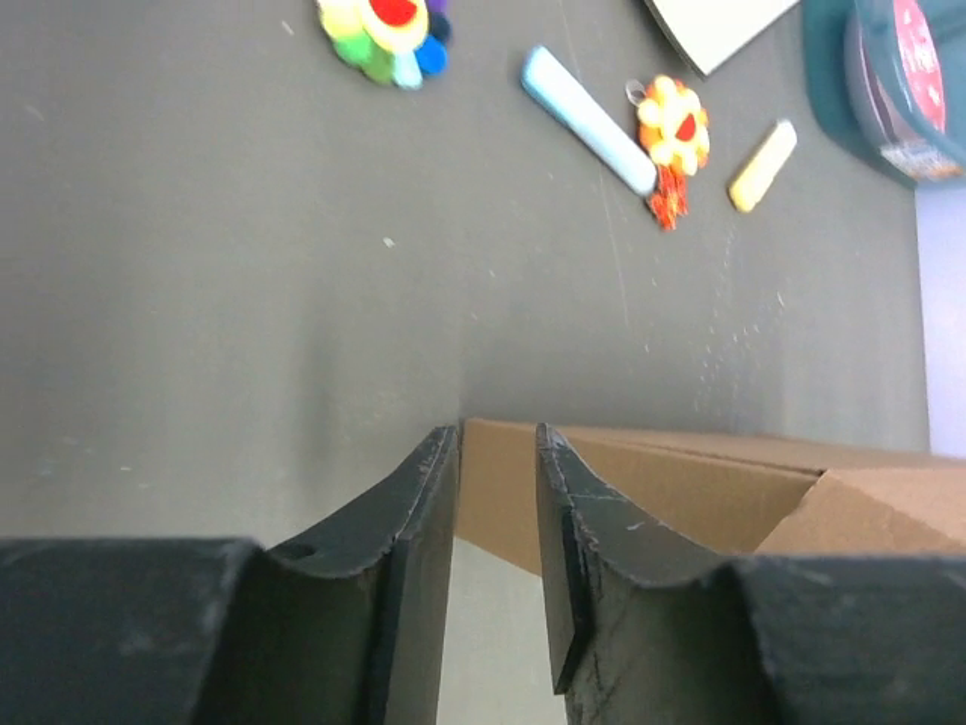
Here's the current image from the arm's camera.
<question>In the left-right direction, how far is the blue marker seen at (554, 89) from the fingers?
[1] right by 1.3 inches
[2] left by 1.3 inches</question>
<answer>[1]</answer>
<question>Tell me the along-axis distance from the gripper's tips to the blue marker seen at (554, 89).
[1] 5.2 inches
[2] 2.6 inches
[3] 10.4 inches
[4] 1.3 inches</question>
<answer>[3]</answer>
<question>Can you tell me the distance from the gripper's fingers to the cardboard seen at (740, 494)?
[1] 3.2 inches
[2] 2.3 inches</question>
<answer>[1]</answer>
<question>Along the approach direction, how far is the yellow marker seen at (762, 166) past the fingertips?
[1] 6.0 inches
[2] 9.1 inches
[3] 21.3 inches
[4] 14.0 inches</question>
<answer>[4]</answer>
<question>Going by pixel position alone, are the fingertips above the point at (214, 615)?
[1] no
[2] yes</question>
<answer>[2]</answer>
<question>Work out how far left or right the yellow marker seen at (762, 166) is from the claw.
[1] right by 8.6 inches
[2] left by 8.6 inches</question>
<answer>[1]</answer>
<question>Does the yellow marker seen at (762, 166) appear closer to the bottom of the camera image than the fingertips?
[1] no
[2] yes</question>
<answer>[1]</answer>
